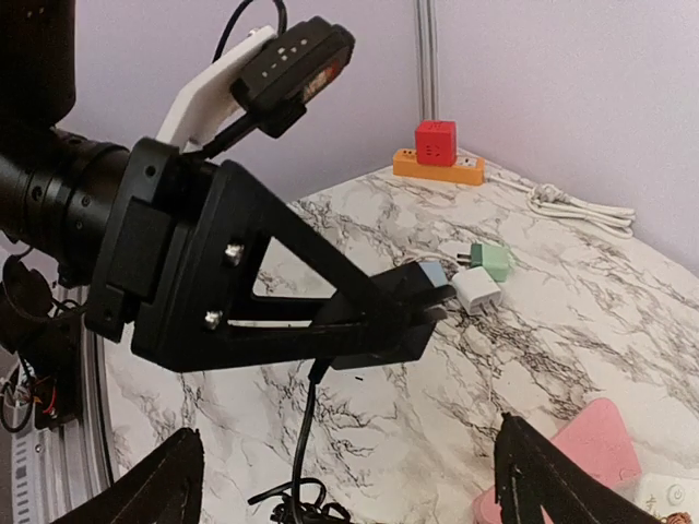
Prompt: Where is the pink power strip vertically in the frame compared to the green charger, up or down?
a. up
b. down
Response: b. down

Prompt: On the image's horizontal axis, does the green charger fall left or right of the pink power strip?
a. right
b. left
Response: b. left

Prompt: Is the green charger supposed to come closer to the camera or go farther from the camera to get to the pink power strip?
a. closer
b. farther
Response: a. closer

